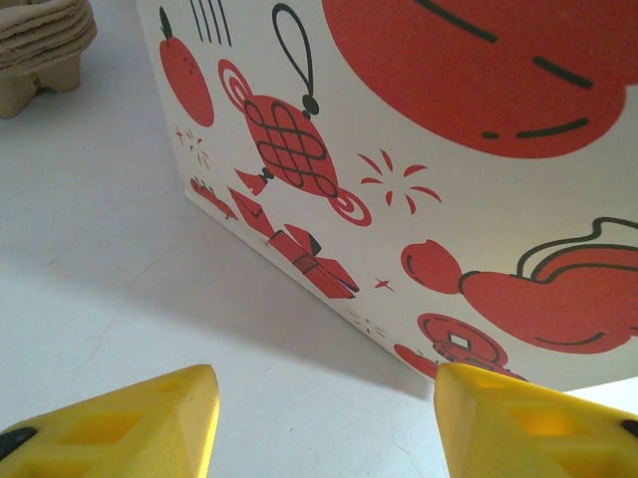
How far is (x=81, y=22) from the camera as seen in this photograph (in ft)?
0.764

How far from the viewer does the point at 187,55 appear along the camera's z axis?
13.5cm

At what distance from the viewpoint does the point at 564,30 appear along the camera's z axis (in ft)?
0.204

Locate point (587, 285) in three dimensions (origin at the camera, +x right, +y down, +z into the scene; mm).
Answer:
(66, 11, 95)

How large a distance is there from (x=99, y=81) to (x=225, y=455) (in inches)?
10.63

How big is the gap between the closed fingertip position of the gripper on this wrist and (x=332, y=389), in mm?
117

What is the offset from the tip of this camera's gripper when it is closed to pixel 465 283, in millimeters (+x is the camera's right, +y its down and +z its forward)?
(45, -21, 31)

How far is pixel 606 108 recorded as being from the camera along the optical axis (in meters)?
0.067

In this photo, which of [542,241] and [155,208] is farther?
[155,208]

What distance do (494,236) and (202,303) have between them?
0.159m

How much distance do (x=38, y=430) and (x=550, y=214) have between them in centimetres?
10.8

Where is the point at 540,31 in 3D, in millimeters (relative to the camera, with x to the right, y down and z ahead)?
(37, -34, 64)

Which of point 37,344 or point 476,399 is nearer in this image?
point 476,399

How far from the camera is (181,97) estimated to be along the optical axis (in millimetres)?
159

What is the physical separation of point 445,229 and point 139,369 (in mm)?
160

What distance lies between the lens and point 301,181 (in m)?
0.144

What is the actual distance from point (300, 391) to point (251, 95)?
0.144m

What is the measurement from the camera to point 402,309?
162 millimetres

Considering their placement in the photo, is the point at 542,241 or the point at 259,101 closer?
the point at 542,241

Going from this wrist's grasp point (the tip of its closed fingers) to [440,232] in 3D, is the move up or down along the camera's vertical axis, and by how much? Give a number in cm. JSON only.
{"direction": "up", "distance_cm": 3.7}

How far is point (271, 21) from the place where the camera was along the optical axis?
3.95 inches

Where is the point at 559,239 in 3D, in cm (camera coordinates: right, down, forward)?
(5.6, 0.0, 9.1)

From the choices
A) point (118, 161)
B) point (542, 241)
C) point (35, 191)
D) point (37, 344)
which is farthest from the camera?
point (118, 161)

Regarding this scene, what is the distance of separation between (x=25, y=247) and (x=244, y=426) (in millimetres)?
152

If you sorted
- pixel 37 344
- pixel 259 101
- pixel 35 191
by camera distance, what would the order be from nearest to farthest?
pixel 259 101, pixel 37 344, pixel 35 191

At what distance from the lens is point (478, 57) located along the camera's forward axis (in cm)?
7.3

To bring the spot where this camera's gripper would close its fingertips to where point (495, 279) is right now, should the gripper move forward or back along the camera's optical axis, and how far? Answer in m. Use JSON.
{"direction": "forward", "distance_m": 0.021}
